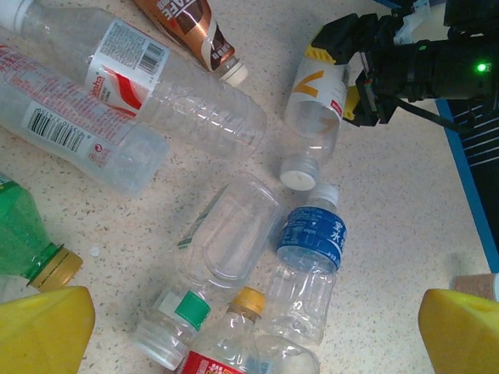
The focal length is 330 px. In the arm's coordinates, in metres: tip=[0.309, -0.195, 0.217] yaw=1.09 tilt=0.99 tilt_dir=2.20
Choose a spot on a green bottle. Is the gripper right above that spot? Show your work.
Green bottle: at (15, 245)
Where the gripper would land: (108, 310)
Gap right in the image ~ -0.067 m
Gap up in the image ~ 0.034 m
Image right, in the arm's axes = (cos(yaw), sin(yaw)) = (cos(1.09), sin(1.09)) = (0.462, 0.887)
Image up, in the arm's axes = (-sin(yaw), cos(yaw)) = (-0.887, 0.462)
Move = gap right * image right + gap up * image up = -0.067 * (0.462, 0.887) + 0.034 * (-0.887, 0.462) = (-0.061, -0.044) m
Goal = tip + move = (0.309, -0.195) + (-0.061, -0.044) = (0.248, -0.239) m
Length of the move = sqrt((-0.061)**2 + (-0.044)**2) = 0.075 m
Lined up (within 0.02 m)? 0.075 >= 0.02, so no
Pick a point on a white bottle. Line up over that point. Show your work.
White bottle: at (42, 106)
Where the gripper would land: (108, 310)
Gap right in the image ~ -0.073 m
Gap up in the image ~ 0.127 m
Image right, in the arm's axes = (cos(yaw), sin(yaw)) = (cos(1.09), sin(1.09)) = (0.462, 0.887)
Image up, in the arm's axes = (-sin(yaw), cos(yaw)) = (-0.887, 0.462)
Move = gap right * image right + gap up * image up = -0.073 * (0.462, 0.887) + 0.127 * (-0.887, 0.462) = (-0.146, -0.006) m
Goal = tip + move = (0.309, -0.195) + (-0.146, -0.006) = (0.163, -0.201) m
Length of the move = sqrt((-0.146)**2 + (-0.006)**2) = 0.146 m
Lined up already (within 0.02 m)? 0.146 >= 0.02, so no
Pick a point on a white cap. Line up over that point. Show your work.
White cap: at (14, 3)
Where the gripper would land: (108, 310)
Gap right in the image ~ -0.107 m
Gap up in the image ~ 0.205 m
Image right, in the arm's axes = (cos(yaw), sin(yaw)) = (cos(1.09), sin(1.09)) = (0.462, 0.887)
Image up, in the arm's axes = (-sin(yaw), cos(yaw)) = (-0.887, 0.462)
Move = gap right * image right + gap up * image up = -0.107 * (0.462, 0.887) + 0.205 * (-0.887, 0.462) = (-0.231, 0.000) m
Goal = tip + move = (0.309, -0.195) + (-0.231, 0.000) = (0.078, -0.195) m
Length of the move = sqrt((-0.231)**2 + 0.000**2) = 0.231 m
Lined up already (within 0.02 m)? 0.231 >= 0.02, so no
